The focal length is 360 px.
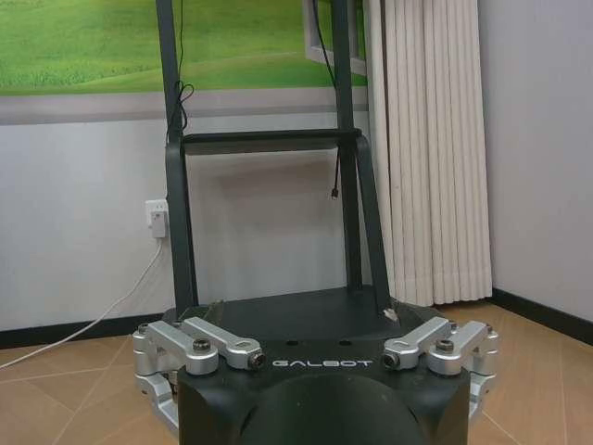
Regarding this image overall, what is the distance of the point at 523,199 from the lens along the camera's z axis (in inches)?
42.89

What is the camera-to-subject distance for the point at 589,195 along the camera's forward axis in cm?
89.7

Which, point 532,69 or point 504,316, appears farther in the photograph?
point 504,316

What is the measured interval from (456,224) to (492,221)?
14.4 cm

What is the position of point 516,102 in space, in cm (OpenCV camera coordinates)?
(67.3, -37.1, 107.6)

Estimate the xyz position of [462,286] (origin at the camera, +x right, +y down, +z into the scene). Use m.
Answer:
(0.569, 0.204, 1.203)

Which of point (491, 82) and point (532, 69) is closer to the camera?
point (532, 69)

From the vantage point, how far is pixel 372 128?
3.833 feet

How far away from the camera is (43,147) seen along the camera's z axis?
1104 mm

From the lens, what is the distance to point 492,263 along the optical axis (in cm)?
124.0

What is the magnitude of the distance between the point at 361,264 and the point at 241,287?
0.421 meters

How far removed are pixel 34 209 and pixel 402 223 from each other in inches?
45.38

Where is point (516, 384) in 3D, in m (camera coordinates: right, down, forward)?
(0.483, 0.341, 0.773)

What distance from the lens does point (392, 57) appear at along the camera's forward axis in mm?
1113

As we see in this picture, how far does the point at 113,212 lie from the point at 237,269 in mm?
438

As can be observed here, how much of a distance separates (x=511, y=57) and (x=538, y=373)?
34.85 inches

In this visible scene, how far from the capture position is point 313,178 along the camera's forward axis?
4.107ft

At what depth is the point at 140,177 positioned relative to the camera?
115.9 centimetres

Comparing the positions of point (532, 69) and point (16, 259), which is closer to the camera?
point (532, 69)

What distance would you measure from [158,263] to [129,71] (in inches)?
24.20

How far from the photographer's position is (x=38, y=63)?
1081 mm
